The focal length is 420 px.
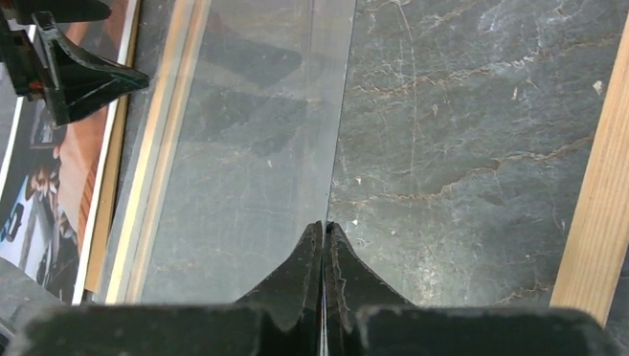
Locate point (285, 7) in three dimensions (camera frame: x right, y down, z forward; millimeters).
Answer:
(-20, -121, 295)

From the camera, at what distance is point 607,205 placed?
151 millimetres

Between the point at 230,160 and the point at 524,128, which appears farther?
the point at 230,160

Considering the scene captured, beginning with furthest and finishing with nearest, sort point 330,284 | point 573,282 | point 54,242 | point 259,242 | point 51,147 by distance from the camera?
point 51,147, point 54,242, point 259,242, point 573,282, point 330,284

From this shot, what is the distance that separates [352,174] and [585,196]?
118 mm

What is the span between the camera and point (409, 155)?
22.1 cm

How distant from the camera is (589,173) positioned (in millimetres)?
164

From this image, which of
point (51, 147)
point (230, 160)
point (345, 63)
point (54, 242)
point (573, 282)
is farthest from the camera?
point (51, 147)

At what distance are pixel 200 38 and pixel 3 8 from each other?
132mm

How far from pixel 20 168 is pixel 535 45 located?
0.624m

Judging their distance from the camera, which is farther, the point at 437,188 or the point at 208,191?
the point at 208,191

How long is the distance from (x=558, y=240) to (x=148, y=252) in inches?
12.21

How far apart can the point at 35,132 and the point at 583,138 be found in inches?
24.12

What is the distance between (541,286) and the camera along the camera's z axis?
0.174m

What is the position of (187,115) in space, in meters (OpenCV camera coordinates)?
(-0.107, -0.053, 0.352)

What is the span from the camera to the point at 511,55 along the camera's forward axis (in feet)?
0.641

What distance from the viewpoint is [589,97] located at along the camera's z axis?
0.568 ft

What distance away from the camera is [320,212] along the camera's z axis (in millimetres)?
253

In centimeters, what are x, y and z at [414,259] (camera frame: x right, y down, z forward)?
(5.2, 4.2, 21.2)

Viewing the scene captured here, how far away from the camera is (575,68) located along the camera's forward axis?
178mm

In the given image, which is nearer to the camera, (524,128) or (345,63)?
(524,128)

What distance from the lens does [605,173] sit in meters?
0.154

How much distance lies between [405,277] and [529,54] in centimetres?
12.4
